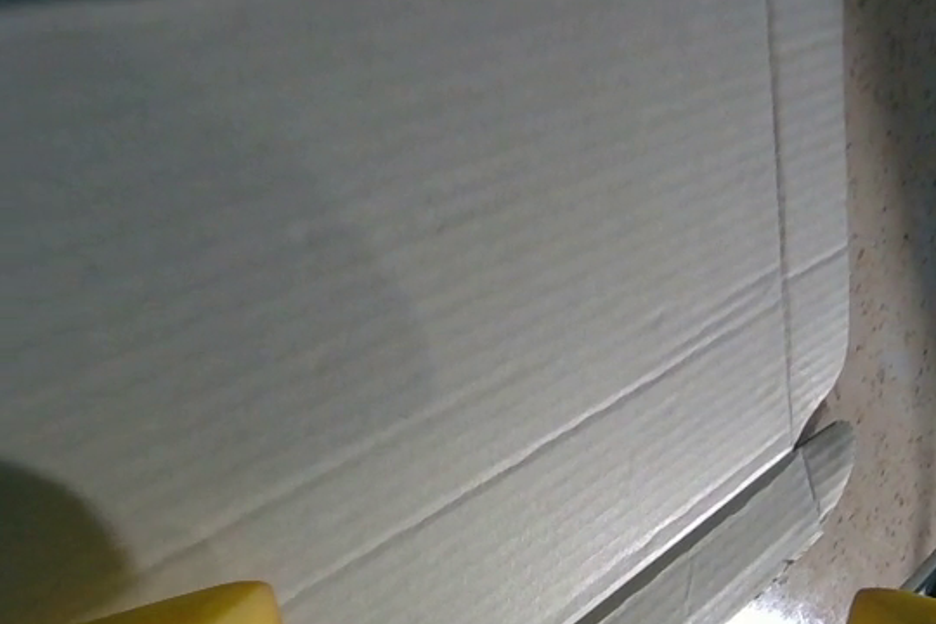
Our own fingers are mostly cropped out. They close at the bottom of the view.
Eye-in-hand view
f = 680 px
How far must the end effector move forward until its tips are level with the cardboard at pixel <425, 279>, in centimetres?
around 3.5 centimetres
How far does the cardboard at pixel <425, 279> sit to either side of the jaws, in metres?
left: 0.022 metres
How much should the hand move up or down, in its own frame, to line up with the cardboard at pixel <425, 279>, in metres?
up: 0.037 metres
